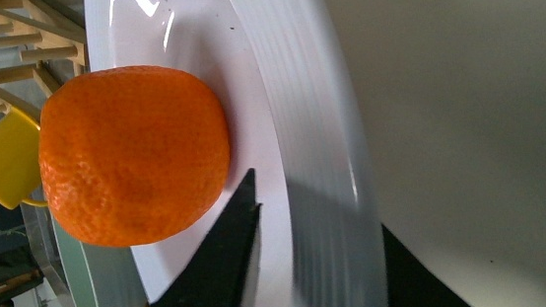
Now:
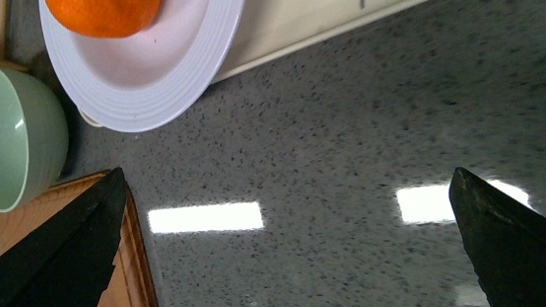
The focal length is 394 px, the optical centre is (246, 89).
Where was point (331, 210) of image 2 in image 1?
out of view
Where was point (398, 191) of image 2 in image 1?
out of view
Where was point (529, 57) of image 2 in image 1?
out of view
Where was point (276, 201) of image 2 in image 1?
out of view
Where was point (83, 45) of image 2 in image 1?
hidden
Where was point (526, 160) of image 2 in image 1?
out of view
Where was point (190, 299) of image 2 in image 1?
out of view
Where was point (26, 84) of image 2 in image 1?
hidden
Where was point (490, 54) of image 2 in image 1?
out of view
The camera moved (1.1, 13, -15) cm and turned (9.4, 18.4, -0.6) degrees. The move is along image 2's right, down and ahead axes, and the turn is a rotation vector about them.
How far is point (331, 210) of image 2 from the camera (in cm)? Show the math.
Same point in image 1: out of view, so can't triangulate
Estimated depth ≈ 22.2 cm
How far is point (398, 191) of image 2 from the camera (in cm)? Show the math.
Same point in image 1: out of view, so can't triangulate
Estimated depth ≈ 19.9 cm
